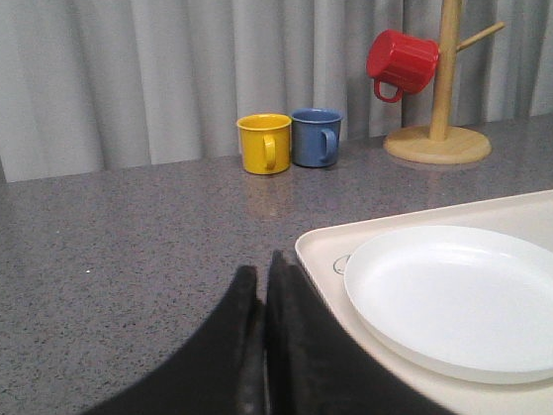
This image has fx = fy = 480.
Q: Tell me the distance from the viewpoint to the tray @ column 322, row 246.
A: 19.2 inches
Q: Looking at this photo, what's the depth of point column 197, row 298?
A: 16.4 inches
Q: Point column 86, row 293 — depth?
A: 17.0 inches
